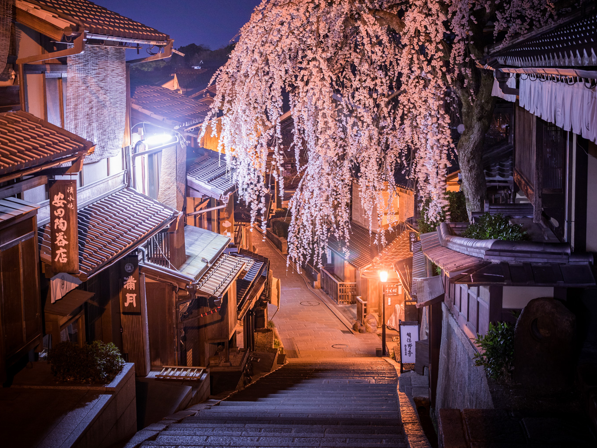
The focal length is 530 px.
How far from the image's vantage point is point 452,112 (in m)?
16.6

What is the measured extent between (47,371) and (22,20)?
21.4 feet

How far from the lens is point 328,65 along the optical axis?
8.65 metres

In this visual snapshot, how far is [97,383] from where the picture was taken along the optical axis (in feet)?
31.2

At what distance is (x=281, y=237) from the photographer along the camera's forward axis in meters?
46.7

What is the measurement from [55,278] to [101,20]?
569cm

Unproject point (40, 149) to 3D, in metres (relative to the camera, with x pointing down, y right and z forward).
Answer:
(-1.20, -4.17, 8.58)

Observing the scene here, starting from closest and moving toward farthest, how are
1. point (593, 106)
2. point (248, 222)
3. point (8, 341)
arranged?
point (593, 106)
point (8, 341)
point (248, 222)

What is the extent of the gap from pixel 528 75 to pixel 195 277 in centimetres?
1140

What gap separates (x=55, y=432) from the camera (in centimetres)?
768

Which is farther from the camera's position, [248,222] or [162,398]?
[248,222]

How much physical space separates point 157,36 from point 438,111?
308 inches

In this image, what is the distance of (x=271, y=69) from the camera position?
8692mm

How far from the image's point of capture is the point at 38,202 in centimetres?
1085

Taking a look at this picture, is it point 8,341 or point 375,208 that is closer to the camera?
point 8,341

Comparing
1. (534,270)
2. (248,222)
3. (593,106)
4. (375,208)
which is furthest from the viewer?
(248,222)

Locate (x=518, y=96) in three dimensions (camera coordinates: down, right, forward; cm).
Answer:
(-210, 363, 881)

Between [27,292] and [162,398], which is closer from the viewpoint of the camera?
[27,292]

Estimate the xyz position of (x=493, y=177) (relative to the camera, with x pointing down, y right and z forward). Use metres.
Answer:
(-1.49, 6.22, 17.04)

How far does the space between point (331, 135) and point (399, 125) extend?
169cm

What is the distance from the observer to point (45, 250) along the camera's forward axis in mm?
10169

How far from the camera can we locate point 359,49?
917 cm

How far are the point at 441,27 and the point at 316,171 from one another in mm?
3266
